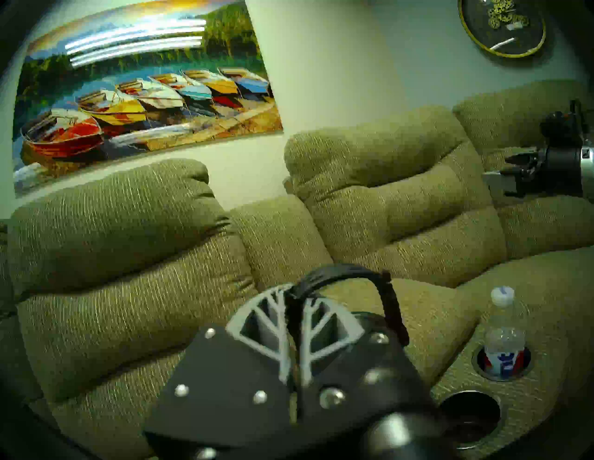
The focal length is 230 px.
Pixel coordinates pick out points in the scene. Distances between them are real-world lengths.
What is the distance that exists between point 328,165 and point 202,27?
3.123 ft

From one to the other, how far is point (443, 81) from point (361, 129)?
106.2cm

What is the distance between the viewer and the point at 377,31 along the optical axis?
4.822ft

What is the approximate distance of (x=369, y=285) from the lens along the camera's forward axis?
544 mm

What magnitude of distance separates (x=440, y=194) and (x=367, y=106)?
924 millimetres

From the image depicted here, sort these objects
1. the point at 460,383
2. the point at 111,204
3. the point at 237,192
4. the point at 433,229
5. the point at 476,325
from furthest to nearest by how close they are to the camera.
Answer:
1. the point at 237,192
2. the point at 433,229
3. the point at 111,204
4. the point at 476,325
5. the point at 460,383

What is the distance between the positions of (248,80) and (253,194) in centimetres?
56.0

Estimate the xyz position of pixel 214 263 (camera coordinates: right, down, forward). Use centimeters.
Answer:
(-19.1, 8.2, 52.5)

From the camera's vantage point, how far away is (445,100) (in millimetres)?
1307

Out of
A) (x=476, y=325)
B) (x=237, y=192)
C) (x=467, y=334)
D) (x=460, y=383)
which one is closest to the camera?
(x=460, y=383)

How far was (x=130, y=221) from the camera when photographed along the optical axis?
1.481 feet

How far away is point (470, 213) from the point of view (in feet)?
2.366

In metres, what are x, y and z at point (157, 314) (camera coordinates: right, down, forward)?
(-0.285, 0.176, 0.434)

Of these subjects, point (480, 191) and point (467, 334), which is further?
point (480, 191)

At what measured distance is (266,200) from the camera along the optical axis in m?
0.813

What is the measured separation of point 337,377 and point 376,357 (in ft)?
0.049

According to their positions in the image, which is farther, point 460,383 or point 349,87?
point 349,87

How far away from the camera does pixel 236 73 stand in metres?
0.994

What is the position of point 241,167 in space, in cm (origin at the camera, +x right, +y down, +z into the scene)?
(-23.9, -27.8, 100.5)

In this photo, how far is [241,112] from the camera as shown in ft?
3.305

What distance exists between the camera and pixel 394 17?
134.4 centimetres

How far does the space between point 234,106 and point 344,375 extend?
3.764 ft
